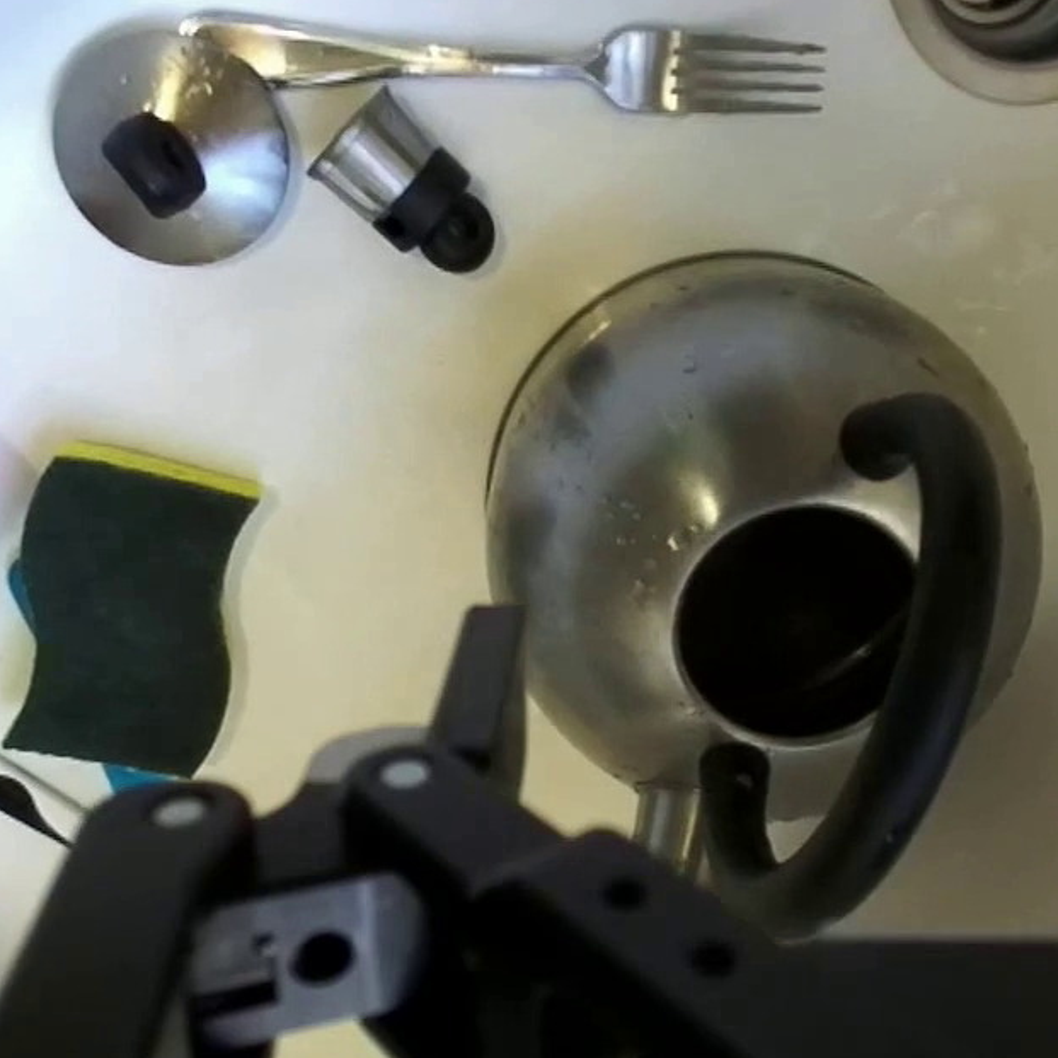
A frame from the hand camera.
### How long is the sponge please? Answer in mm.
118

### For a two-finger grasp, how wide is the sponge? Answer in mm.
76

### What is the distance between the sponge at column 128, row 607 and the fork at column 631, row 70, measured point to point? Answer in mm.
258

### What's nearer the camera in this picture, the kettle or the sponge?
kettle

